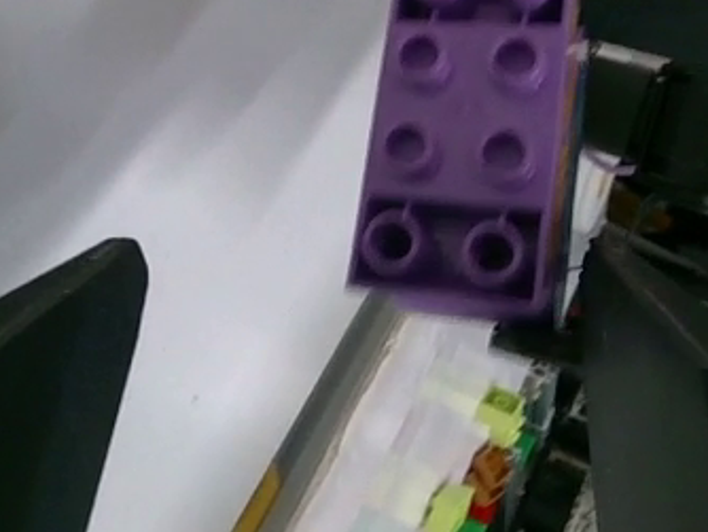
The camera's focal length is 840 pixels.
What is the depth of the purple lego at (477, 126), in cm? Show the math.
True span ≈ 3.2 cm
Edge pixels: (373, 118), (568, 134)
Apparent span = √((568 - 373)² + (134 - 118)²) = 196 px
Depth = focal length × true span / apparent span = 840 × 3.2 / 196 = 13.7 cm
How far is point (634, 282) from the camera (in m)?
0.120
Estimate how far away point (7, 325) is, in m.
0.102
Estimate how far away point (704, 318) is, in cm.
10.5
